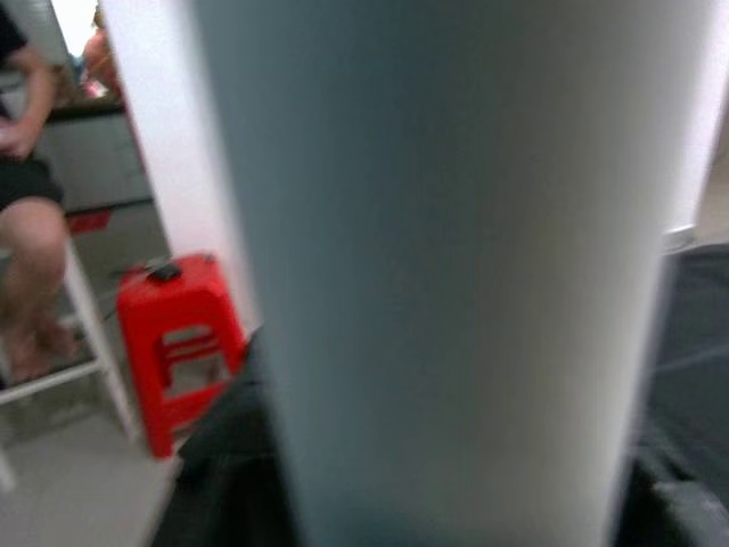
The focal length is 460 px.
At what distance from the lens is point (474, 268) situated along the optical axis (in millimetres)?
48

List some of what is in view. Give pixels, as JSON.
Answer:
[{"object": "red stool", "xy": [181, 343]}]

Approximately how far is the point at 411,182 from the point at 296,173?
1.2 cm

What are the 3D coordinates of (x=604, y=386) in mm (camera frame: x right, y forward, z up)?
(29, 56, -14)

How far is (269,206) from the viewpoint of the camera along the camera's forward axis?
0.050 metres

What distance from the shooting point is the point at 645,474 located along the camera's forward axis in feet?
0.210

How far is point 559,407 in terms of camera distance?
55 mm

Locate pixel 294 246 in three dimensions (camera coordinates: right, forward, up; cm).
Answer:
(-0.8, 5.1, 0.3)

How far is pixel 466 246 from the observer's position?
47 millimetres

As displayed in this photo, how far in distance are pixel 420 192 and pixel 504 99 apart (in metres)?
0.012

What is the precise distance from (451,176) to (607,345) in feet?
0.094

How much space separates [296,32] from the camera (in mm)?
43

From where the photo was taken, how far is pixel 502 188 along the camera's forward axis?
46 mm

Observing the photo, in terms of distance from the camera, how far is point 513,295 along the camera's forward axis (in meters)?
0.049
